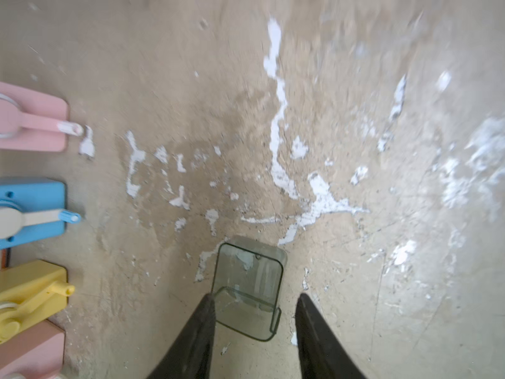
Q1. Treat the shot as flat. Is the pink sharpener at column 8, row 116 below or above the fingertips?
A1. above

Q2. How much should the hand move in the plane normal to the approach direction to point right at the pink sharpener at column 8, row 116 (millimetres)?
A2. 212 to the left and 56 up

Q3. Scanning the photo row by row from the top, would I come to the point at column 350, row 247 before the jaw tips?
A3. yes

